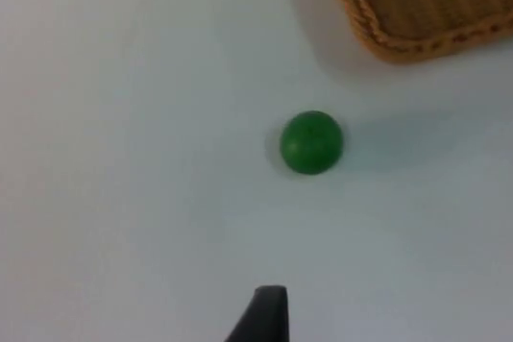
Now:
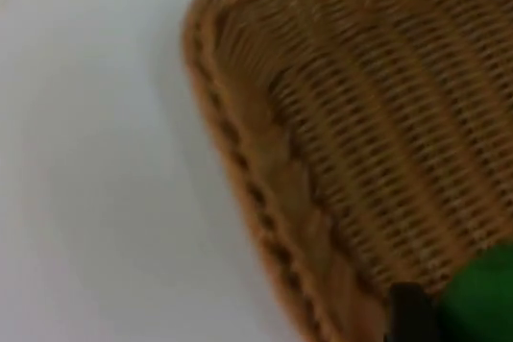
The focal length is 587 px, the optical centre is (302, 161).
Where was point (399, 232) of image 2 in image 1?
[403, 3]
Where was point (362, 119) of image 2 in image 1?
out of view
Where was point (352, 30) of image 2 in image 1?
out of view
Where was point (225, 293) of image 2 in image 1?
[291, 28]
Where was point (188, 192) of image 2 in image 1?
out of view
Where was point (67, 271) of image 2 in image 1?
[195, 2]
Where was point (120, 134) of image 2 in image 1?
out of view
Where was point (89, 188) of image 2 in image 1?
out of view
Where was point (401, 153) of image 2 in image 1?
out of view
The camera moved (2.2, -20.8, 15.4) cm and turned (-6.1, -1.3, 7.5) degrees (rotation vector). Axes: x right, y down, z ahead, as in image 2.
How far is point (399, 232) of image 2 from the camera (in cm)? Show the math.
Match in image 1: (403, 3)
Lens distortion: small
Without the rotation = (403, 3) rotated by (6.1, 1.3, -7.5) degrees = (394, -80)
Shift in y = -80 - 232 = -312 px
Pixels from centre = -80 - 161 = -241 px
Depth = (focal length × move down - pixels from centre × move ahead) / shift = (587 × (-20.8) - (-241) × 15.4) / (-312) = (-12209.6 - (-3711.4)) / (-312) = -8498.2 / (-312) = 27.2 cm
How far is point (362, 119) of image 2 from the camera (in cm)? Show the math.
Match in image 1: out of view, so can't triangulate
Estimated depth ≈ 28.8 cm
